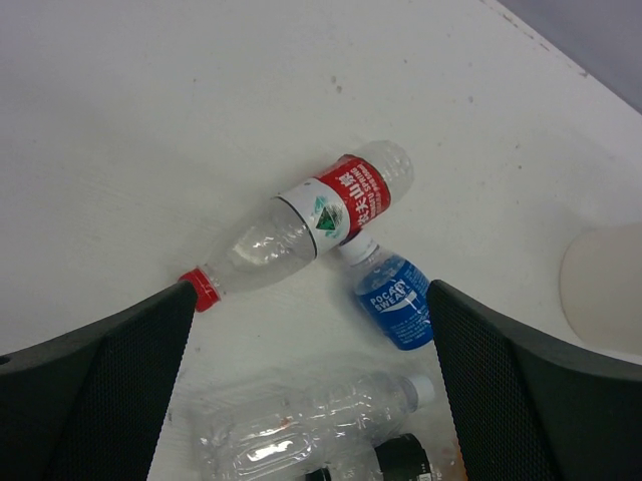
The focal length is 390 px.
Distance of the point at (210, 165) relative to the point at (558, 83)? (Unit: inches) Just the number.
19.7
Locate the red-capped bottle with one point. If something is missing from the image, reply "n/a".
(311, 220)
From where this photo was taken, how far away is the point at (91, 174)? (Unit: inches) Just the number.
12.0
